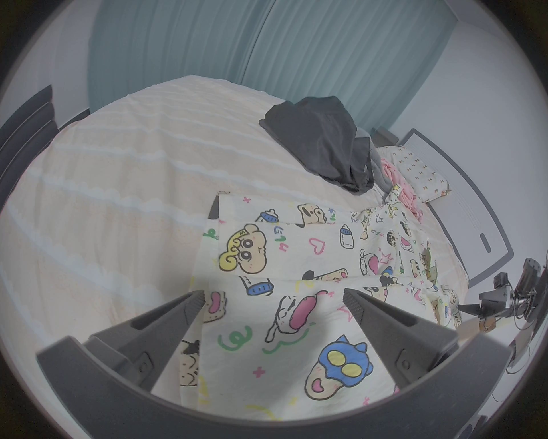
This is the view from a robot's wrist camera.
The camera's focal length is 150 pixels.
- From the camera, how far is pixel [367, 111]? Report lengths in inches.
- 48.1 in
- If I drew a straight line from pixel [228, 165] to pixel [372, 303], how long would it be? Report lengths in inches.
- 8.6 in
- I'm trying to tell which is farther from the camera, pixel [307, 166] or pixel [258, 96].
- pixel [258, 96]
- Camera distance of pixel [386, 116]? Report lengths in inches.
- 49.9 in
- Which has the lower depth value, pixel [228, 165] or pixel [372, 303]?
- pixel [372, 303]
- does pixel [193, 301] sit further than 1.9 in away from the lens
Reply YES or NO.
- YES
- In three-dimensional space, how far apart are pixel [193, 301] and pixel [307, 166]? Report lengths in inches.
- 10.9 in
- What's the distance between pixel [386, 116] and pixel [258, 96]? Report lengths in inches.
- 65.8 in
